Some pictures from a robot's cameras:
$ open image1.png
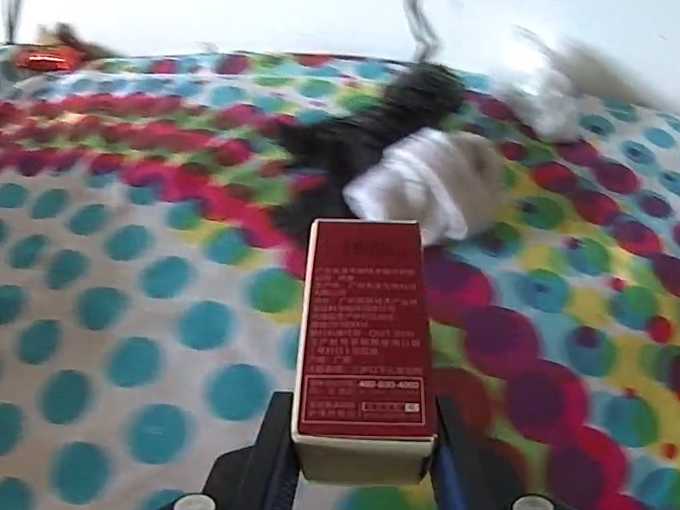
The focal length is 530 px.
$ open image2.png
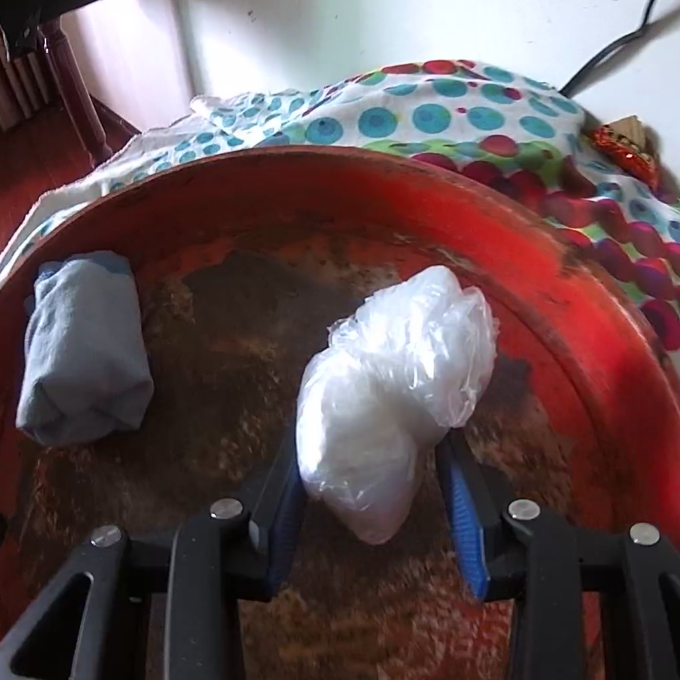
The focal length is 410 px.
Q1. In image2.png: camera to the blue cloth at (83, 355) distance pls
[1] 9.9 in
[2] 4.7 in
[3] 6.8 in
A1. [2]

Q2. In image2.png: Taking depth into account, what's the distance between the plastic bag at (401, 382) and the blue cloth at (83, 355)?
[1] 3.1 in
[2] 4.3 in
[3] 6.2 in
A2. [2]

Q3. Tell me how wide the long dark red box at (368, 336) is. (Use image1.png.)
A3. 1.1 in.

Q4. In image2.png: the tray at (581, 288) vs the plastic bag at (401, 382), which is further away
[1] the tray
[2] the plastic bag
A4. [1]

